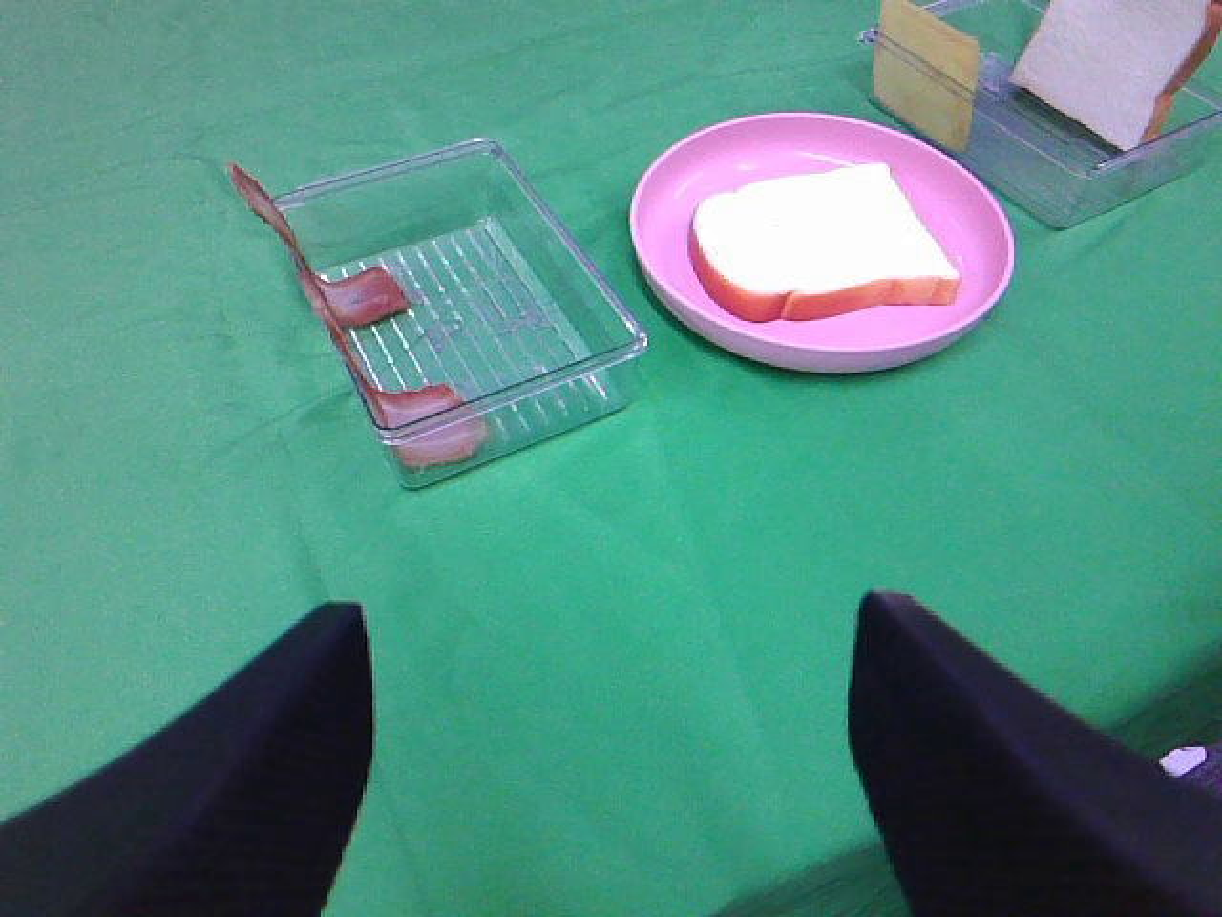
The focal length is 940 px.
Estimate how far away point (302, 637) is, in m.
0.10
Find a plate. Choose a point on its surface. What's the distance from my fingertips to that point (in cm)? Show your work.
Where the fingertips would meet: at (606, 664), depth ≈ 12.1 cm
Plate: at (739, 151), depth ≈ 59.1 cm
Forward = object depth - fingertip depth = 59.1 - 12.1 = 47.0 cm
Right of the fingertips ≈ 8.3 cm
Down from the fingertips ≈ -19.7 cm
Distance = √(forward² + right² + down²) = √(47.0² + 8.3² + (-19.7)²) = 51.6 cm
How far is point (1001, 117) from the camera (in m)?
0.58
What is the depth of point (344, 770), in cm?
10.8
